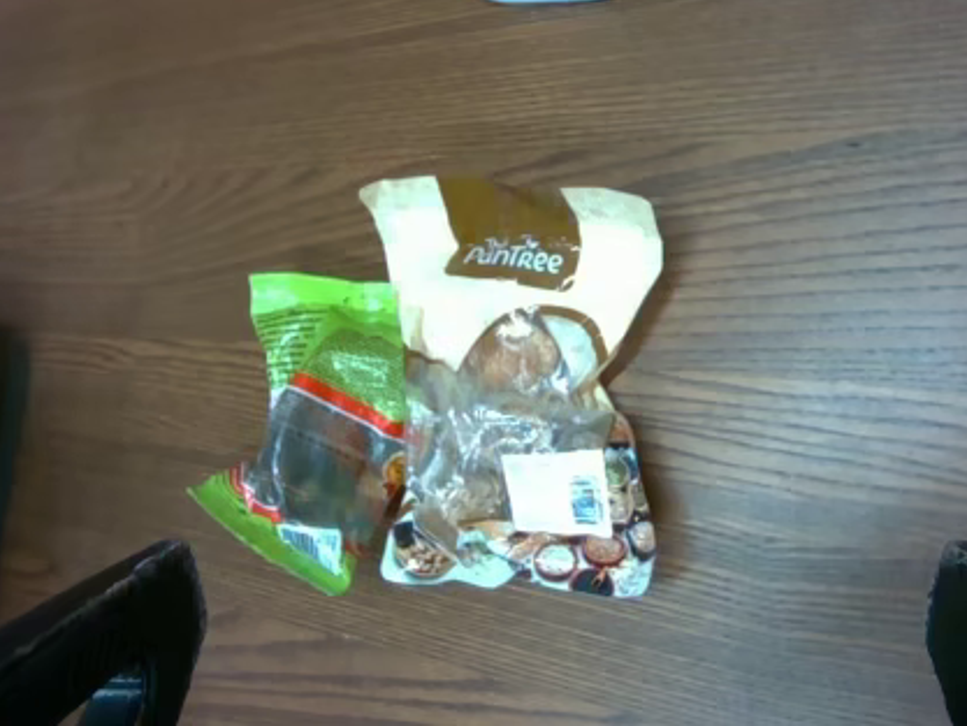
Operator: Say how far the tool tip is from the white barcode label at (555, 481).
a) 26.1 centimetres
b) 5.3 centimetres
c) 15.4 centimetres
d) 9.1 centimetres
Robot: a
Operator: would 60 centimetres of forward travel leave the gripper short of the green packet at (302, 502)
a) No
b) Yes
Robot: a
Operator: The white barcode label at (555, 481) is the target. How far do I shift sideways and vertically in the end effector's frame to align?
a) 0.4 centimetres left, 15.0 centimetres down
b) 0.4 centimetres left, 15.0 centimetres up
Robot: a
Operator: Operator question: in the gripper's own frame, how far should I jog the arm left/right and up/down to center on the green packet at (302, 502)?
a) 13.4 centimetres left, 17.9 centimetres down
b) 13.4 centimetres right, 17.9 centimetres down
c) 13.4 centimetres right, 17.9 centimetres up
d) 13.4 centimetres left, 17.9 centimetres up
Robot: a
